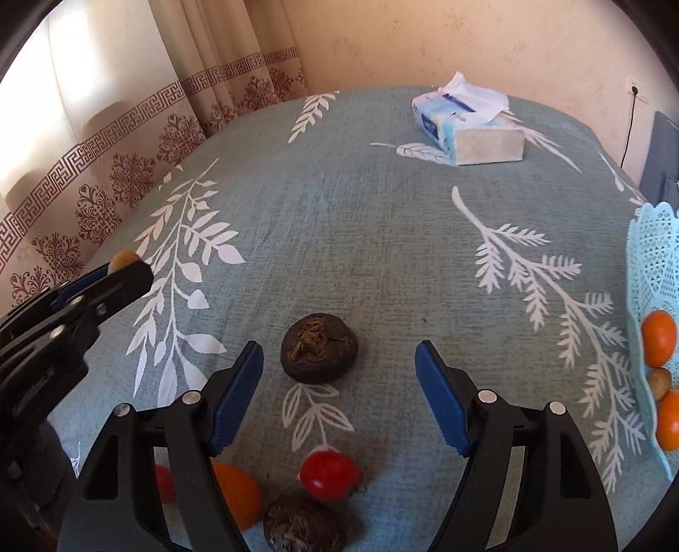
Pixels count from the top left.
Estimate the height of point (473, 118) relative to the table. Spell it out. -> two inches
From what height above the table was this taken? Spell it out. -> six inches
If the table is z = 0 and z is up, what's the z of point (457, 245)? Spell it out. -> zero inches
